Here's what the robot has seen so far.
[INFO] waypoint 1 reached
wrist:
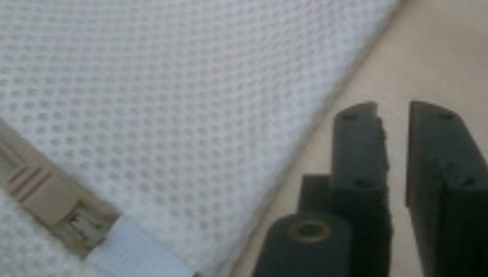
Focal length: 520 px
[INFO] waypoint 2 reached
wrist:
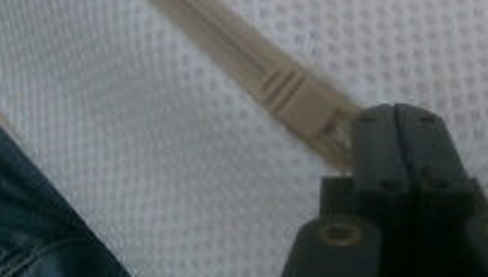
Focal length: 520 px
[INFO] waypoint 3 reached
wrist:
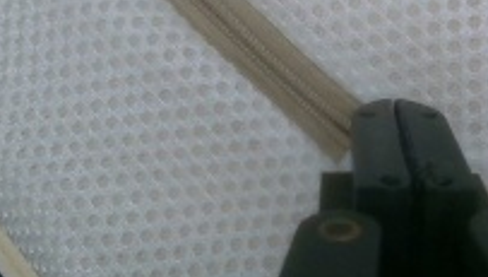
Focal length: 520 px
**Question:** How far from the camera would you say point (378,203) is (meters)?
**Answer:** 0.070 metres

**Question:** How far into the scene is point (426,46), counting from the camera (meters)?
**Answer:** 0.090 metres

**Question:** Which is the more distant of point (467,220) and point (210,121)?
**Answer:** point (210,121)

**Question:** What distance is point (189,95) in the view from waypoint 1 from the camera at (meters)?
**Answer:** 0.171 metres

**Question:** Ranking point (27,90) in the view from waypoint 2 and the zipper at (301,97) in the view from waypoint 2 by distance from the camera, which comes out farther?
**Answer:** point (27,90) in the view from waypoint 2

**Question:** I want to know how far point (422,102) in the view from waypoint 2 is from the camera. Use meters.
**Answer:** 0.108 metres

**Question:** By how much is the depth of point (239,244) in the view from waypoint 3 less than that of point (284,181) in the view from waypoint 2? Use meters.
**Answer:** 0.022 metres

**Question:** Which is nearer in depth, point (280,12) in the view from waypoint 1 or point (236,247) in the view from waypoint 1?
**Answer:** point (236,247) in the view from waypoint 1

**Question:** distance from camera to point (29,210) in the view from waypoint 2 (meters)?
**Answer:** 0.288 metres

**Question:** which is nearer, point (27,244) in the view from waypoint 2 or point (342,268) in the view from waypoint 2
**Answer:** point (342,268) in the view from waypoint 2

